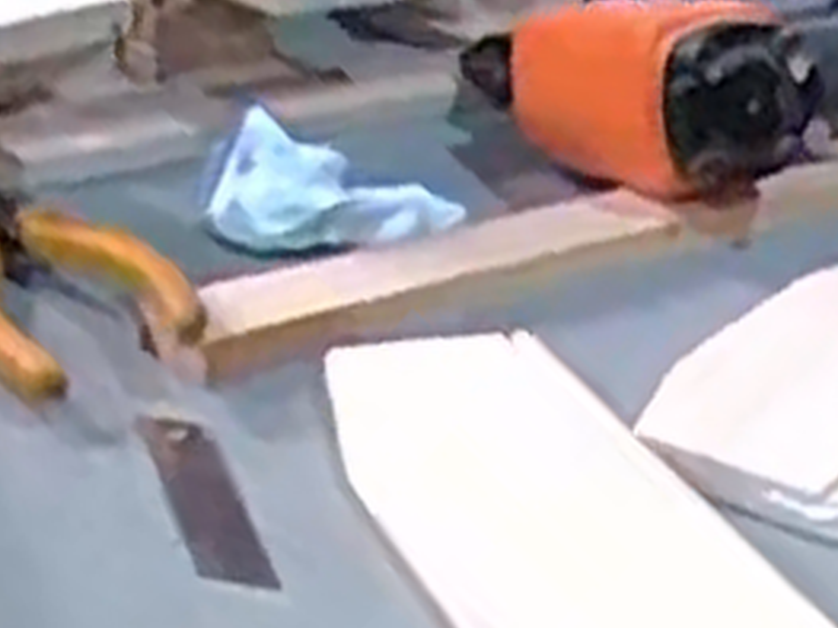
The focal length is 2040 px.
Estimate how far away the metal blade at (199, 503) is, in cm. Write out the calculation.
Opposite edges: (168, 417), (243, 586)
Real size ~ 4.4 cm
Size in the image = sqrt((243 - 168)**2 + (586 - 417)**2) = 185 px
Depth = focal length * real size / size in the image = 2040 * 4.4 / 185 = 48.5 cm
